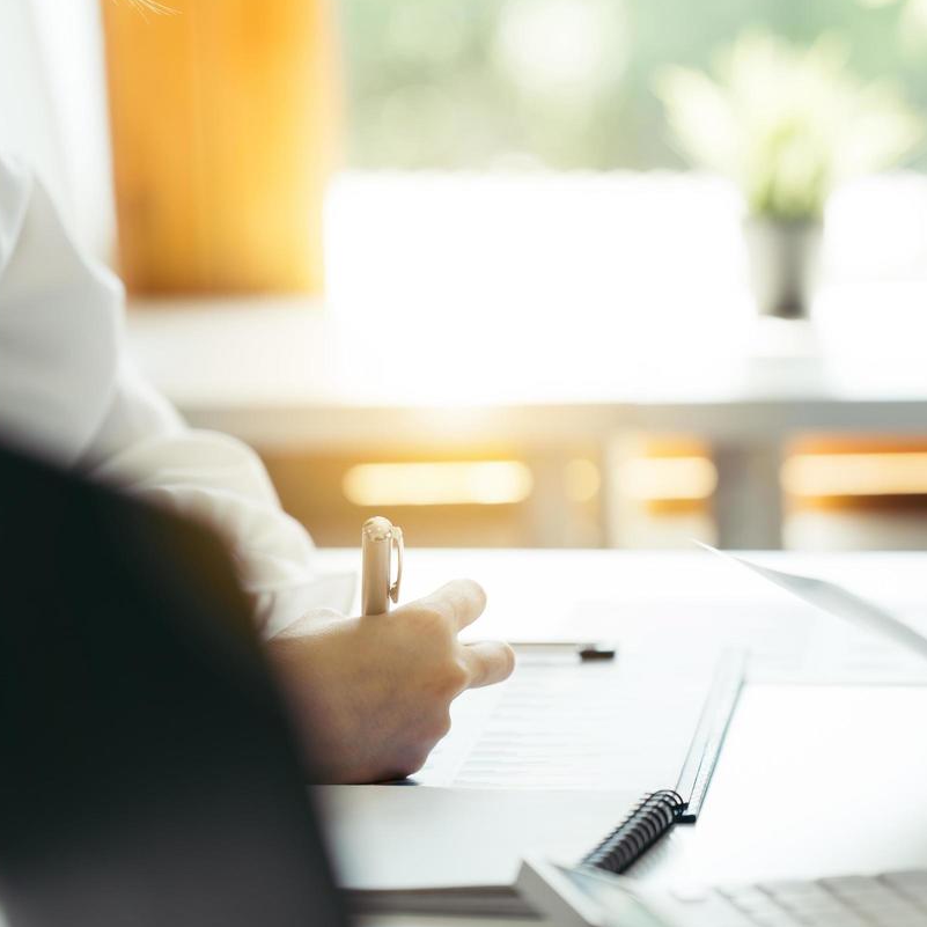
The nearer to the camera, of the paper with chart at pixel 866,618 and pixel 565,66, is the paper with chart at pixel 866,618.
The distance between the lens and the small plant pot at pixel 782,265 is 2.3 m.
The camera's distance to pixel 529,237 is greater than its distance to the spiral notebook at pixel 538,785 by 1.7 m.
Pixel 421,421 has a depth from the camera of 1.8 m.
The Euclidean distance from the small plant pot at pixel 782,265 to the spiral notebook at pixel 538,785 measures 1.5 m.
